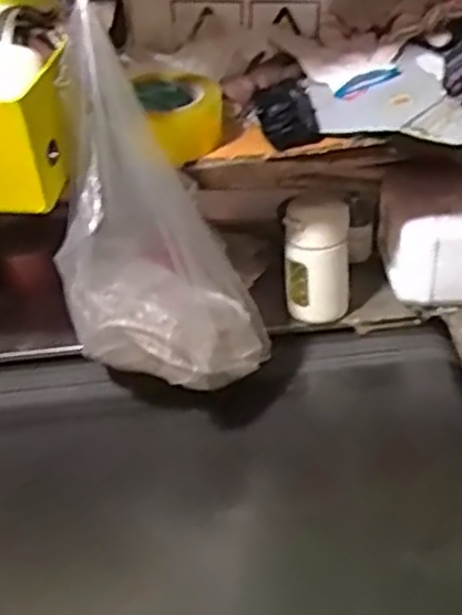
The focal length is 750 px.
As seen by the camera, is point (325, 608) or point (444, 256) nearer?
point (325, 608)

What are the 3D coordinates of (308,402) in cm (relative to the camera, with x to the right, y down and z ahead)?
(8.9, 10.5, 86.3)

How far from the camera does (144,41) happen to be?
0.959 meters

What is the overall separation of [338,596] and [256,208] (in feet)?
1.830

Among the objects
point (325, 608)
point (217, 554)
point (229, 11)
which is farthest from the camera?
point (229, 11)

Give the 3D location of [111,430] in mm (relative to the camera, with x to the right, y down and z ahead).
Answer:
(-130, 134, 886)

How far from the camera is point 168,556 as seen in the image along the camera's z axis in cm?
76.4

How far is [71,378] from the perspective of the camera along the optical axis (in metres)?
0.936

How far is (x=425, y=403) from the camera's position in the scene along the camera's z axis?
839 millimetres

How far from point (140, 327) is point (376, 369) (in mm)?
300

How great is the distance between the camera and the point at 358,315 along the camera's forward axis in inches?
37.31

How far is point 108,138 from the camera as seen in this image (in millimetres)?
713

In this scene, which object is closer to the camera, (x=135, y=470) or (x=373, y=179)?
(x=135, y=470)

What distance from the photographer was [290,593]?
0.704 m

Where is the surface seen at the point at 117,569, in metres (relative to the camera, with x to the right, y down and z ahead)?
(-0.104, 0.246, 0.772)

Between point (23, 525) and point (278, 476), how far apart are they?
0.263 m

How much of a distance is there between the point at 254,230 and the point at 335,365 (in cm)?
28.0

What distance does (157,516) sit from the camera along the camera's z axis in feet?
2.635

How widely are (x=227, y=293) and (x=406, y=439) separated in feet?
0.801

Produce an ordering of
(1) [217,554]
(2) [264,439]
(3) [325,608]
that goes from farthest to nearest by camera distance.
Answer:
(2) [264,439] > (1) [217,554] > (3) [325,608]

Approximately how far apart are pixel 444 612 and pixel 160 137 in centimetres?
50.9

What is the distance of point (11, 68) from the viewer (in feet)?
2.653

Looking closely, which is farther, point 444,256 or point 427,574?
point 444,256
